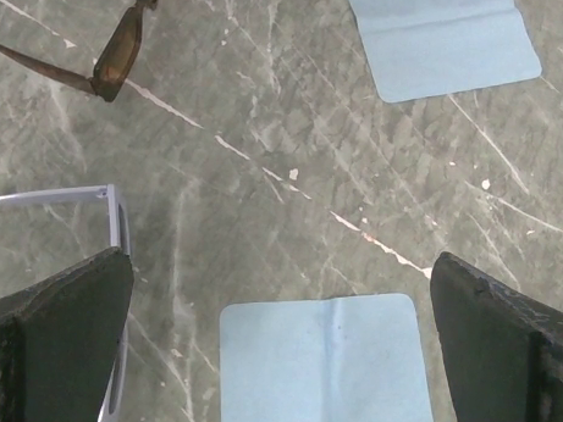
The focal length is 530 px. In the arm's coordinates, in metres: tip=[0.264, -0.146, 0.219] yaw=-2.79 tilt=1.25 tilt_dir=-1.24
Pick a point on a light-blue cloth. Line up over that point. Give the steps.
Light-blue cloth: pixel (447, 44)
Where the gripper would land: (266, 337)
Offset right in the picture: about 0.138 m
Offset up in the picture: about 0.232 m
Picture right, in the arm's axes = (cos(yaw), sin(yaw)) = (cos(-2.79), sin(-2.79)) = (-0.939, -0.344)
Picture up, in the arm's axes = (-sin(yaw), cos(yaw)) = (0.344, -0.939)
Move = offset right * picture right + offset up * picture up = 0.138 * (-0.939, -0.344) + 0.232 * (0.344, -0.939) = (-0.050, -0.265) m
Goal = tip + move = (0.264, -0.146) + (-0.050, -0.265) = (0.214, -0.411) m
Length of the move = sqrt((-0.050)^2 + (-0.265)^2) = 0.270 m
Lined up before moving (within 0.02 m)? 0.270 >= 0.02, so no
